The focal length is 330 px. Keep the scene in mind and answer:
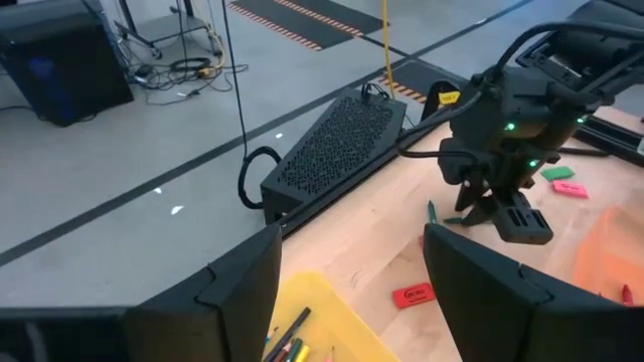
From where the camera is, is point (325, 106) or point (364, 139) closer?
point (364, 139)

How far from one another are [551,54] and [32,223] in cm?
193.2

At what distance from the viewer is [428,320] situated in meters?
0.358

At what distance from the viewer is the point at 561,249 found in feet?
1.412

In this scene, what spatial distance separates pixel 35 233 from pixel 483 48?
134.82 inches

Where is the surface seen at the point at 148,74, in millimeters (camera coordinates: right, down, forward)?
(-1280, -794, 2348)

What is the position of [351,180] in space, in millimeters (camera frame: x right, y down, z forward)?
(40, -5, 486)

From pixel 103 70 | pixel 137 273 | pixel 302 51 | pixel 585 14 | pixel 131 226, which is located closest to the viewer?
pixel 585 14

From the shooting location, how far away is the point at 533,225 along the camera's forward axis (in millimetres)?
342

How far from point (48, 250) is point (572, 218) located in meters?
1.777

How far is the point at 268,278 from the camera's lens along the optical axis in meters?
0.087

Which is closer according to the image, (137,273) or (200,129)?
(137,273)

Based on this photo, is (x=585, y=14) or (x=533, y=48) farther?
(x=533, y=48)

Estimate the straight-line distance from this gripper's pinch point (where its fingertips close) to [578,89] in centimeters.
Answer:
29.0

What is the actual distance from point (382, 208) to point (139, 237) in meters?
1.316

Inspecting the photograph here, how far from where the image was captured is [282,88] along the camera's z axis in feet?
7.618

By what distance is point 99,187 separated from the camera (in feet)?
5.283

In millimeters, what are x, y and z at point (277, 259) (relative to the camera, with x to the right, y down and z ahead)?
(-14, 22, 96)

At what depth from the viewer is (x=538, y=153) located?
1.087 ft

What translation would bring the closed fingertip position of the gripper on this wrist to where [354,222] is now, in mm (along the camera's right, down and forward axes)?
(31, 34, 337)

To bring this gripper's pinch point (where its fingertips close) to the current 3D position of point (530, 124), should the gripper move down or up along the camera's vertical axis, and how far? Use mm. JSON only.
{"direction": "up", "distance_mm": 73}

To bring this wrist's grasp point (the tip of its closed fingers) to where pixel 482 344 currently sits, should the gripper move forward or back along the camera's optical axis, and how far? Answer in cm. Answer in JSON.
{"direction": "back", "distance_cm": 3.5}

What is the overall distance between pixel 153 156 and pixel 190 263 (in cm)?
76.8

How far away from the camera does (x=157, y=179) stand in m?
1.660

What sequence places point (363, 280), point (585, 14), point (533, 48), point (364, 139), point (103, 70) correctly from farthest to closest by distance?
point (103, 70) > point (364, 139) > point (363, 280) > point (533, 48) > point (585, 14)

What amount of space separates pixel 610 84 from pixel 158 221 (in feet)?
5.203

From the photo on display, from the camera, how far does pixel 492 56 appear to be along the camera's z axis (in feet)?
9.231
